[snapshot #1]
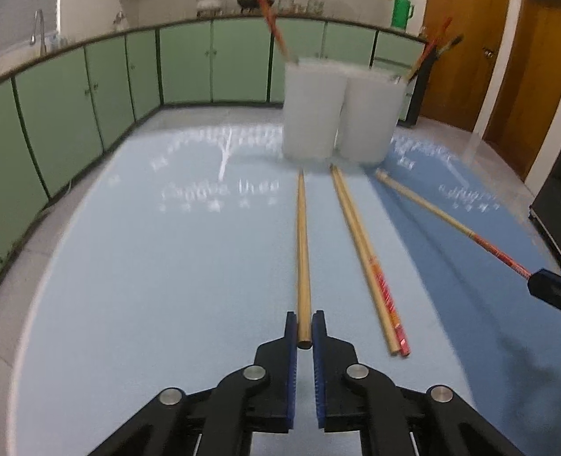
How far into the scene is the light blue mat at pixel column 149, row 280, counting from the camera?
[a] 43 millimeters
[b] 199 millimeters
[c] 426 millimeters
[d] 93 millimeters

b

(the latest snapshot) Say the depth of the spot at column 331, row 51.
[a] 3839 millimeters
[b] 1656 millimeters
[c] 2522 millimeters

b

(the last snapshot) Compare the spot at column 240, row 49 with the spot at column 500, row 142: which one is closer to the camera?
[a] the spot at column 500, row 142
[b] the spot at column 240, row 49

b

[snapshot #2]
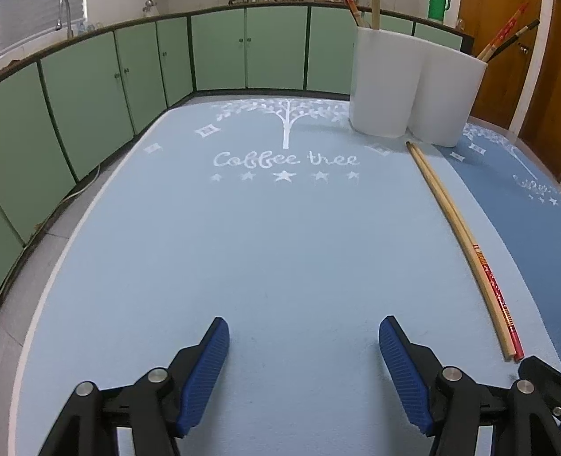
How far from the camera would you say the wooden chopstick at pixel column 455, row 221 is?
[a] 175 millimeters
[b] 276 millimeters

a

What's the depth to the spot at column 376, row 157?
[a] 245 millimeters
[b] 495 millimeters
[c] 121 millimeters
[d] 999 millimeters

a

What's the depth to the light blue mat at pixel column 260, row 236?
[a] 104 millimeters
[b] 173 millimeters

b

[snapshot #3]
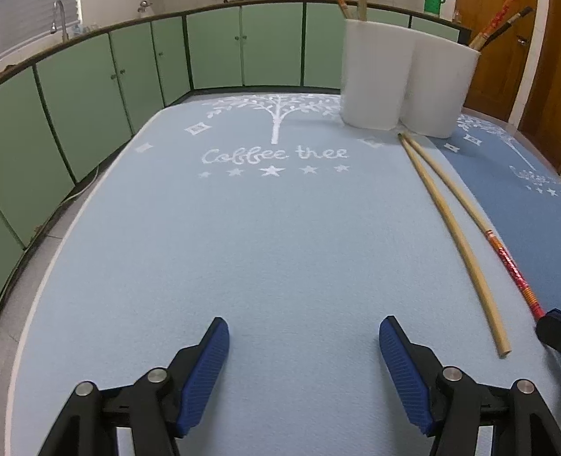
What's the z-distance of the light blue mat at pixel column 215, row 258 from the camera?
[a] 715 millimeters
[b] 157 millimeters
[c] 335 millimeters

b

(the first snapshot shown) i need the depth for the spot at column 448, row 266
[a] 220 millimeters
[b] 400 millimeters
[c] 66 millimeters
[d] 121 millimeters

a

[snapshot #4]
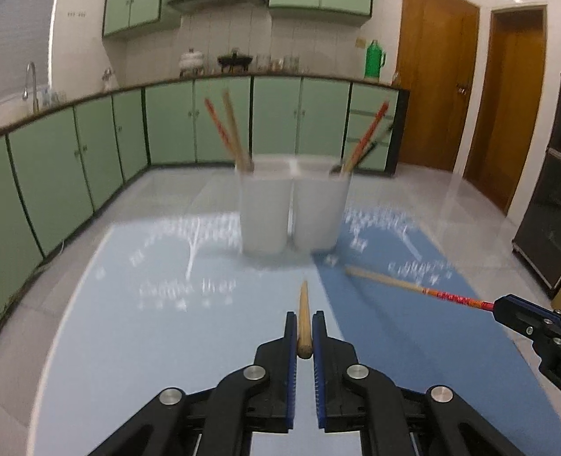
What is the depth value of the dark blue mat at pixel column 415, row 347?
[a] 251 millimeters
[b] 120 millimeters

a

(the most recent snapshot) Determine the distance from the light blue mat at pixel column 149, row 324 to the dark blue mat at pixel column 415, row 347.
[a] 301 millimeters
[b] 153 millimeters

a

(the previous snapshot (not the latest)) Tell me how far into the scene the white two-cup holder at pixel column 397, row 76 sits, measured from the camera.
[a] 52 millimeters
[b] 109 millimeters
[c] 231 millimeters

c

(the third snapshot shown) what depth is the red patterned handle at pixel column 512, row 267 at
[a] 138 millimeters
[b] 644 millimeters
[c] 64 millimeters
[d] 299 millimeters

a

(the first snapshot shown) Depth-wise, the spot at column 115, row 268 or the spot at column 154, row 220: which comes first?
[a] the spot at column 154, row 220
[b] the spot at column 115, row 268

b

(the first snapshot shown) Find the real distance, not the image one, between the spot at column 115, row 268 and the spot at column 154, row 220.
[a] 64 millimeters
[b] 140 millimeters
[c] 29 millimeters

a

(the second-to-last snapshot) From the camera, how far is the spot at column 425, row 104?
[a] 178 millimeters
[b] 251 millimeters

b

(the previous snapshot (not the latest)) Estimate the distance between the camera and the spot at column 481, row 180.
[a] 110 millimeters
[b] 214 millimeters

b

